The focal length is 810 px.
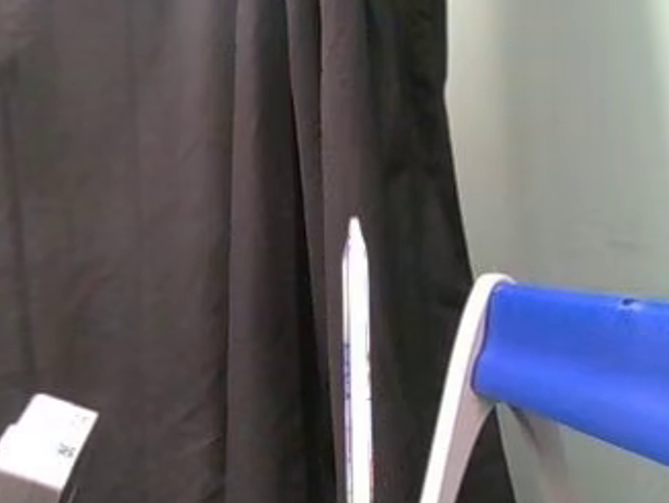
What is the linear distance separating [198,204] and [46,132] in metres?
0.261

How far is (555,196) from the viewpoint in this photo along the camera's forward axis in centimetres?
113.7

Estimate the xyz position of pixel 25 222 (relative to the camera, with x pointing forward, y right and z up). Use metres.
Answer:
(1.204, -0.466, 0.043)

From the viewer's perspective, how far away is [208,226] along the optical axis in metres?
1.174

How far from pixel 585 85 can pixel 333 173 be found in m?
0.365

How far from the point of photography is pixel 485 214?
133.1cm

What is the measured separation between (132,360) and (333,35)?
1.853ft

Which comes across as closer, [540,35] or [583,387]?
[583,387]

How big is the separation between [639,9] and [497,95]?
0.344 m

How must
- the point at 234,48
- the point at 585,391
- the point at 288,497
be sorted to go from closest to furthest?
the point at 585,391 → the point at 288,497 → the point at 234,48

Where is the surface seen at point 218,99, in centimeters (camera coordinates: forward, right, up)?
(117.0, -16.9, 22.1)

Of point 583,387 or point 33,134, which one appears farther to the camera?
point 33,134

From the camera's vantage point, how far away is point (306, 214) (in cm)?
103.1

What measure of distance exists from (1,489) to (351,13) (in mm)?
790

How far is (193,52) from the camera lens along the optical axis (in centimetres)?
118.3

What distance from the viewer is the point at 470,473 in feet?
3.763

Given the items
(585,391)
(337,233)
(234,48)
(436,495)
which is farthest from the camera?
(234,48)

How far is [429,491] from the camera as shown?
51.4cm

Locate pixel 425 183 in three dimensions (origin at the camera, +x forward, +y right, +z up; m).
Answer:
(1.045, 0.117, 0.087)

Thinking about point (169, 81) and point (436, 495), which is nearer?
point (436, 495)

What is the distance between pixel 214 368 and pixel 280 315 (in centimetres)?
17.1

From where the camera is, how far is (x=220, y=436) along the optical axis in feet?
3.828

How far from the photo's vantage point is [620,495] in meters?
1.034
